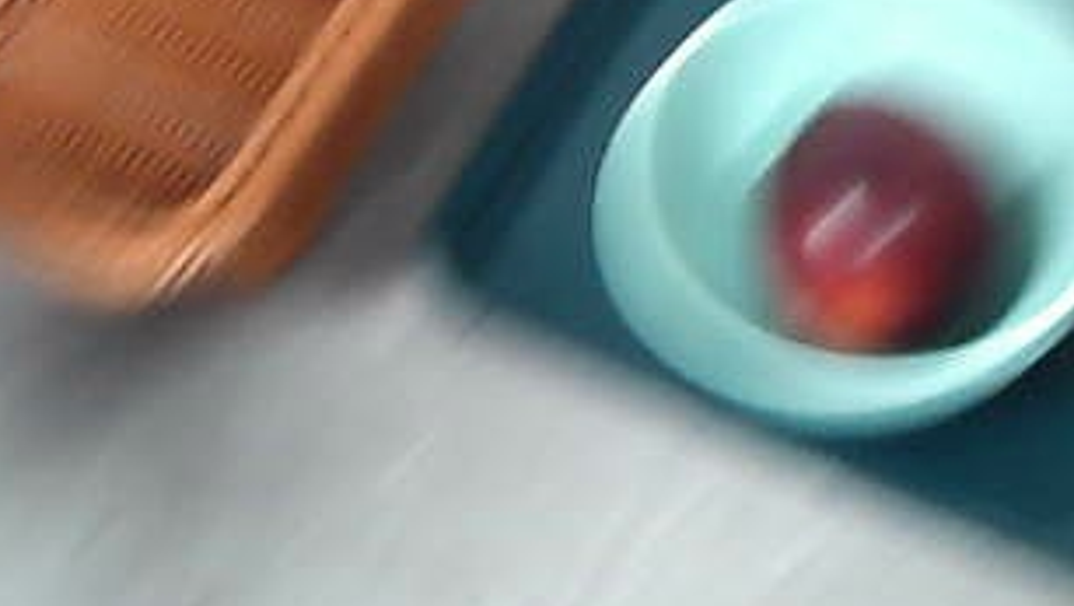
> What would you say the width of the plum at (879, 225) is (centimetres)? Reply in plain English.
5.1 cm or so.
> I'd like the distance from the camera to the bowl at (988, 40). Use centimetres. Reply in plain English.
It's about 39.5 cm away.
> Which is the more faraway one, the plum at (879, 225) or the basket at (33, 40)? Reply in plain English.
The more distant is the basket.
